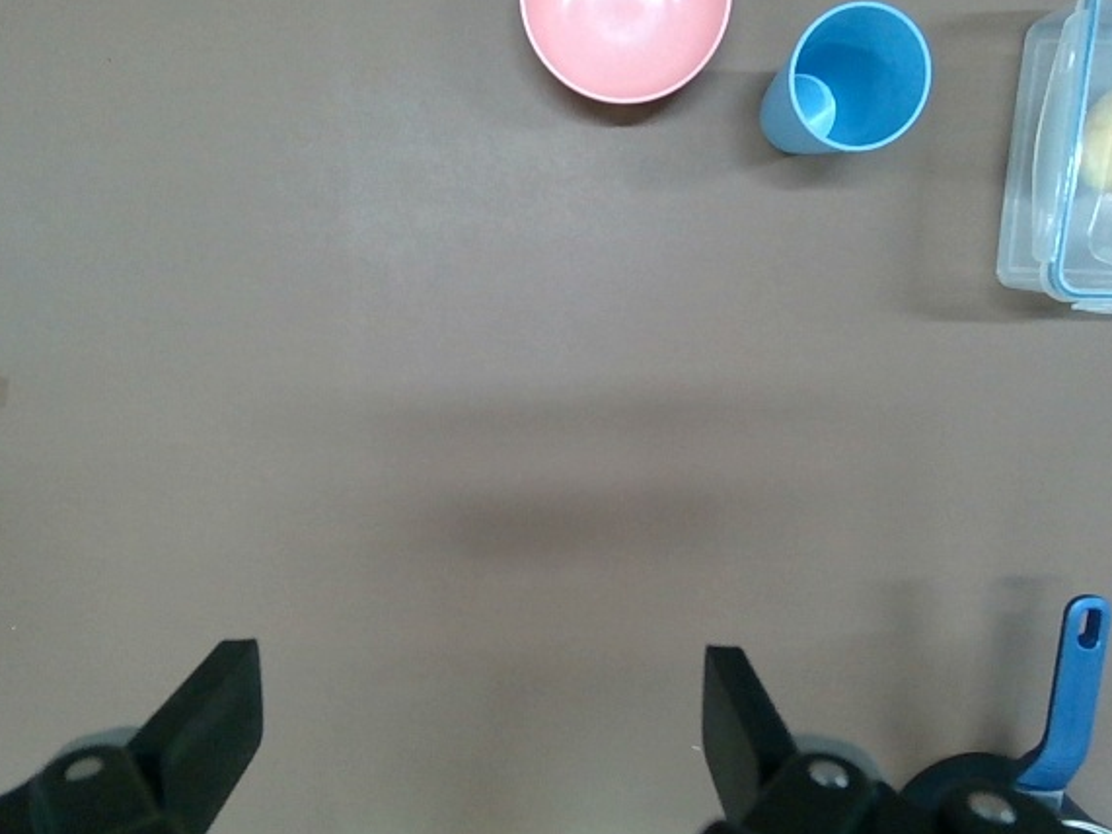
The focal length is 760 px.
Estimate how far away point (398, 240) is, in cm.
55.2
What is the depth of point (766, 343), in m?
0.56
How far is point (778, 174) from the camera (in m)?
0.55
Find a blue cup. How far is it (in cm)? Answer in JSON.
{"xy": [852, 90], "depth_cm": 51.4}
